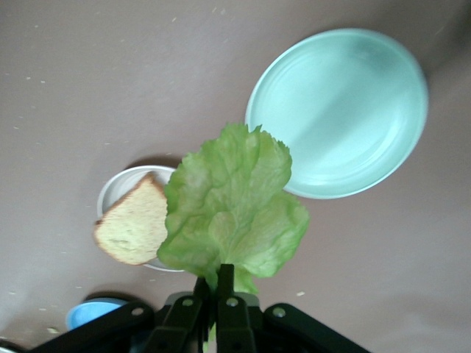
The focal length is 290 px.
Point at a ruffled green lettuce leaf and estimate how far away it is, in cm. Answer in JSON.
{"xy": [229, 207], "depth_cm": 15.9}
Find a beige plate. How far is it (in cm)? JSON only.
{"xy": [114, 193], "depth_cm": 42.7}
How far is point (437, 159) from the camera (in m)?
0.360
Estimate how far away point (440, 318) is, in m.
0.500
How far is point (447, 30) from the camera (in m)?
0.292
